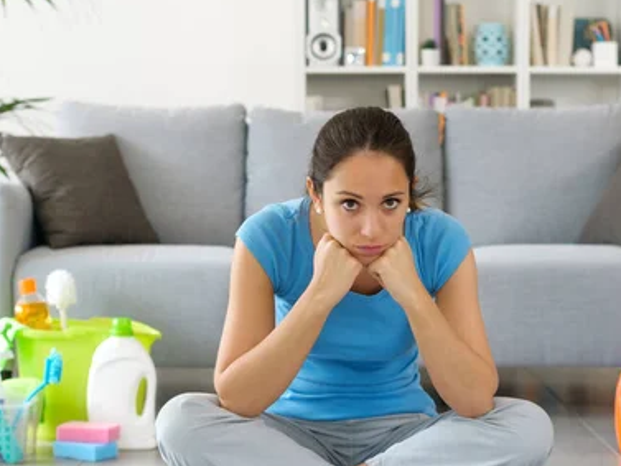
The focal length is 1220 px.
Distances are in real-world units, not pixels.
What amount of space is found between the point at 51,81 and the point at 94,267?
6.33 feet

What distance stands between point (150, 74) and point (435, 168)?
1637mm

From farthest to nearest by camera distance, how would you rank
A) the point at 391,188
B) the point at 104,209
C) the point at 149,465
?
the point at 104,209, the point at 149,465, the point at 391,188

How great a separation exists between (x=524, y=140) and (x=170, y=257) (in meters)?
1.28

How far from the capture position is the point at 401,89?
517 centimetres

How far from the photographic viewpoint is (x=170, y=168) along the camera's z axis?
4.02 meters

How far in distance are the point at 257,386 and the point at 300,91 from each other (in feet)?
10.6

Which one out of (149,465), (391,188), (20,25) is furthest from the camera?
(20,25)

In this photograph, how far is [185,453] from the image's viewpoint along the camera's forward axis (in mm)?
1957

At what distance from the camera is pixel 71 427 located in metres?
2.79

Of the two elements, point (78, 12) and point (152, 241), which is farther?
point (78, 12)

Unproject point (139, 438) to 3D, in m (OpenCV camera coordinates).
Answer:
(-0.40, 0.48, 2.88)

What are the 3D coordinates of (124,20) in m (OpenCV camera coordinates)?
(-0.77, -0.88, 5.11)

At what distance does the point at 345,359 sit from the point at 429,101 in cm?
326

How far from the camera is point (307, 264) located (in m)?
2.07

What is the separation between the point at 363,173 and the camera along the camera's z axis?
1.85 metres

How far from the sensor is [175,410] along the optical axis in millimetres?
1980

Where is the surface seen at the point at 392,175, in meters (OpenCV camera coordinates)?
(0.13, -0.09, 1.86)

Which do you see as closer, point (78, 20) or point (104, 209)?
point (104, 209)

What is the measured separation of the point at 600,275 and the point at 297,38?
218 cm

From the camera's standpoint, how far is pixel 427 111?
13.2 ft

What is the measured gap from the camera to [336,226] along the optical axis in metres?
1.88

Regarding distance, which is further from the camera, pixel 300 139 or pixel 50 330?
pixel 300 139
